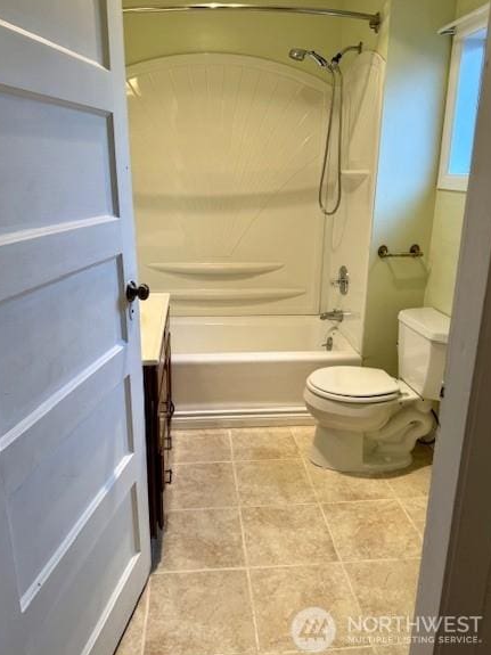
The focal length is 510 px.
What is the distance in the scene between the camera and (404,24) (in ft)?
7.71

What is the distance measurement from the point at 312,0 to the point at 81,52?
2500mm

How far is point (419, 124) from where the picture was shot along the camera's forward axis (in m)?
2.50

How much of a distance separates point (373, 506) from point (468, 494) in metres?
1.45

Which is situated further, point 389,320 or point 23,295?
point 389,320

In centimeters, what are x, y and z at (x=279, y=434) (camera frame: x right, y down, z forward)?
(19, 59, 283)

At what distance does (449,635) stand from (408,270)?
77.8 inches

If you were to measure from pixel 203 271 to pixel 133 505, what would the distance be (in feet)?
7.09

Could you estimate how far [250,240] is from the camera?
353 cm

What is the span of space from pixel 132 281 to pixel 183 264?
6.83 ft

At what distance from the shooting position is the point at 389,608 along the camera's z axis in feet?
5.69

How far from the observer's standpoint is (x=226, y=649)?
1.57m

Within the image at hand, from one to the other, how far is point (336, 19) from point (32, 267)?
2.96m

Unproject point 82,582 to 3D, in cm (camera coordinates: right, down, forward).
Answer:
(-41, 63, 128)

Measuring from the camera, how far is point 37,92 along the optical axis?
94 centimetres

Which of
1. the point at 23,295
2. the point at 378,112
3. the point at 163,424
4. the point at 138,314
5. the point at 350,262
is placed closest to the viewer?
the point at 23,295

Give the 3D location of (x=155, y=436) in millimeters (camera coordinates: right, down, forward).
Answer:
(-313, 379, 1782)

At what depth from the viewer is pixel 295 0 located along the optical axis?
3071mm

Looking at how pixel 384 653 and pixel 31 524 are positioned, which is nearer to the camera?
pixel 31 524

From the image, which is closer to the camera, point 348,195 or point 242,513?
point 242,513

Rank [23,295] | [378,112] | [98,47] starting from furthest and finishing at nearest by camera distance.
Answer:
[378,112], [98,47], [23,295]

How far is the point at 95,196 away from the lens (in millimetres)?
1227

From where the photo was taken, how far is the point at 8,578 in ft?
3.03
